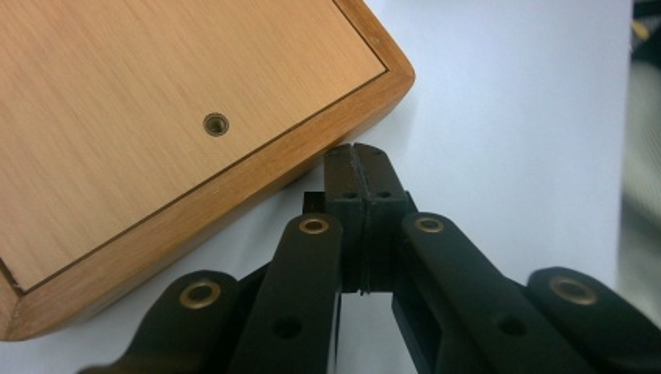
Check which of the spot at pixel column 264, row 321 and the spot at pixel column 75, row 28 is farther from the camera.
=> the spot at pixel column 75, row 28
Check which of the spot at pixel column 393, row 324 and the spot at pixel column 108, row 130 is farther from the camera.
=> the spot at pixel column 393, row 324
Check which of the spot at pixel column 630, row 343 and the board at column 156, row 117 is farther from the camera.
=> the board at column 156, row 117
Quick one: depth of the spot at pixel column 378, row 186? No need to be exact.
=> 8 cm
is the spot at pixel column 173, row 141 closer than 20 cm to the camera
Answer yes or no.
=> yes
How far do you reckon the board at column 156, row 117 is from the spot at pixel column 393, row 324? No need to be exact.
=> 9 cm
